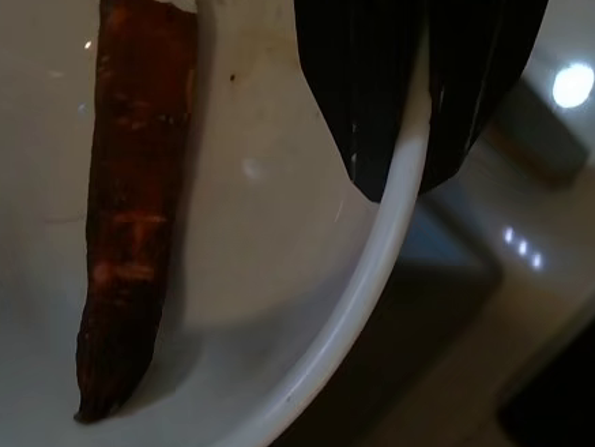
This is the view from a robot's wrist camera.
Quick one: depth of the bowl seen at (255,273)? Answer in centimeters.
13.5
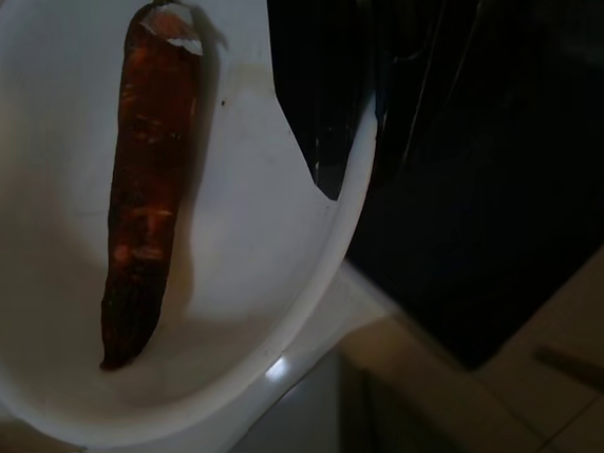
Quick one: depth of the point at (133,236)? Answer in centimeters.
13.1
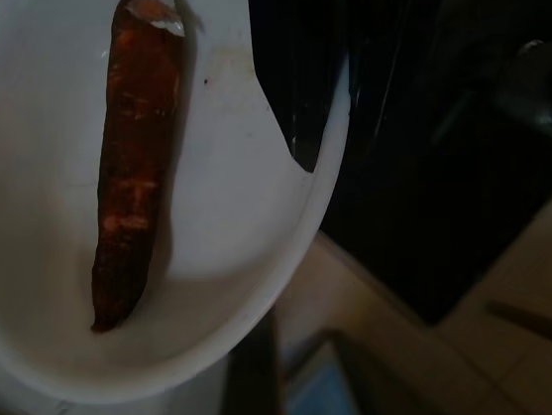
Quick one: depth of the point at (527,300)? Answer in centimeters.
77.3
